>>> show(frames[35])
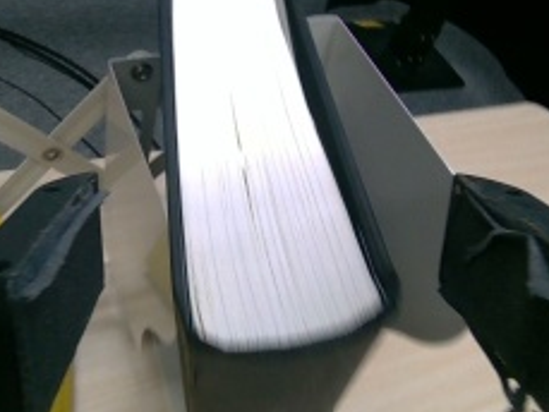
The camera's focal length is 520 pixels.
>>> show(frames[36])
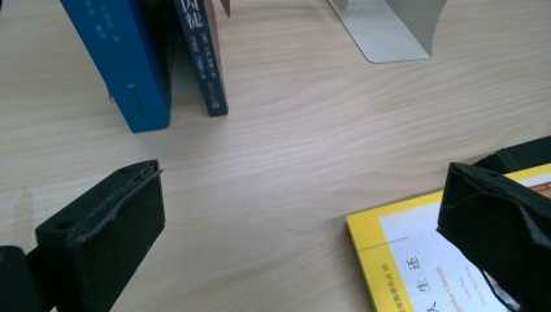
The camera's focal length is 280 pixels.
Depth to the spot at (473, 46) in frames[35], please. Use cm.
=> 177.3
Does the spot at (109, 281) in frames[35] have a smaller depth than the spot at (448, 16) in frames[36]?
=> yes
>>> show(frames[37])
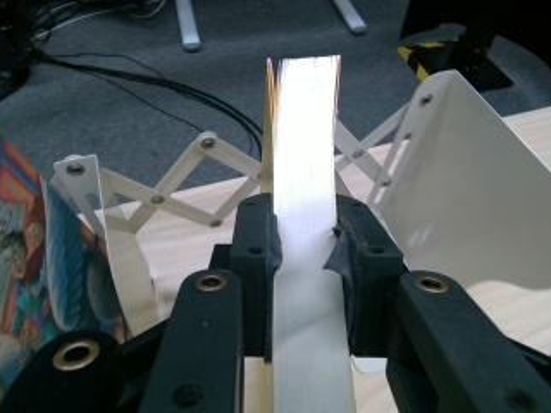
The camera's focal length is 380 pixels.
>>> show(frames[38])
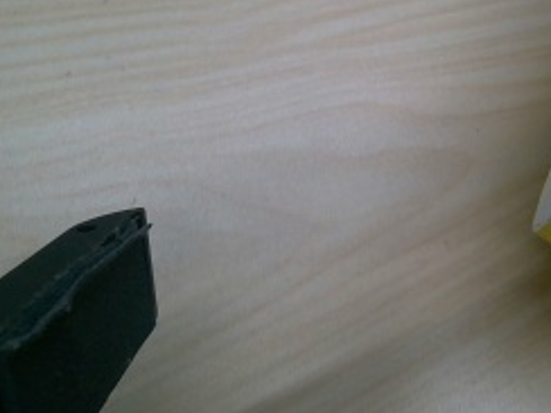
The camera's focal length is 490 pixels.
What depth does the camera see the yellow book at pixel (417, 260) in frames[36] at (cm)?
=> 17.0
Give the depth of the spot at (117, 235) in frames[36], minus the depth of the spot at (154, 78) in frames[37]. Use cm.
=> -136.1
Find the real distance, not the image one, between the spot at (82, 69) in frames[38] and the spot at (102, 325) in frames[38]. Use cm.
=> 8.3
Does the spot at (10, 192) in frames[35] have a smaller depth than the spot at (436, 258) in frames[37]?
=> yes
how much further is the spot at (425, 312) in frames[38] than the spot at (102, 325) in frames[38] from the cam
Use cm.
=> 4.7
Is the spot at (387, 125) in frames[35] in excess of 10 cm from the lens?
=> yes
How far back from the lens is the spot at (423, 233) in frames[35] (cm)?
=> 20.8
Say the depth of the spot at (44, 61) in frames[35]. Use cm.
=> 126.3
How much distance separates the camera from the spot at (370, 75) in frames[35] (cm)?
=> 22.1
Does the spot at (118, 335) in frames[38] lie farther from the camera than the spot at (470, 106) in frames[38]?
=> no
